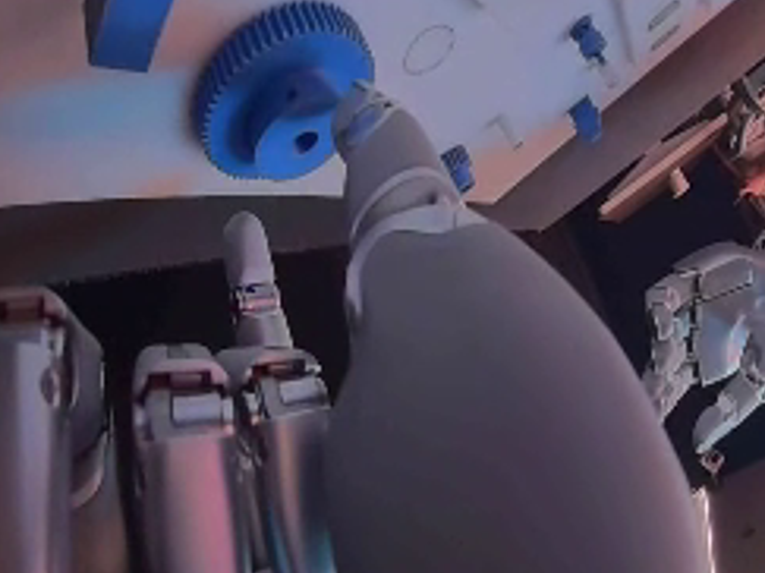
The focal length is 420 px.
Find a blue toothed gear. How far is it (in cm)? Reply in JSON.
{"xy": [266, 99], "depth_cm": 11.6}
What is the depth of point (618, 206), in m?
1.529
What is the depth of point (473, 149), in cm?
26.7
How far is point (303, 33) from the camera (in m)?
0.107
